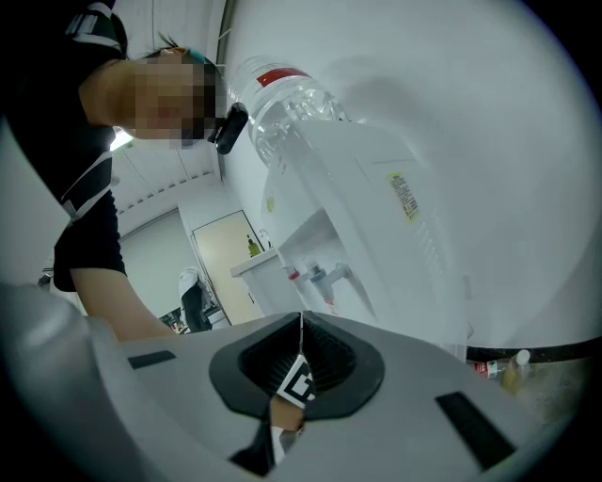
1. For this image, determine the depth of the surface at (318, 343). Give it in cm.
7.9 cm.
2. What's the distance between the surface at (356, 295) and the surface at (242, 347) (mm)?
189 mm.
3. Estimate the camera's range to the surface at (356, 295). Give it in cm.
20.3 cm.
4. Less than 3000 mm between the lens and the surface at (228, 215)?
Yes.
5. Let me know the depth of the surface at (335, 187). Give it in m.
0.121 m.
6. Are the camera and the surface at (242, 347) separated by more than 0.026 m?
Yes.
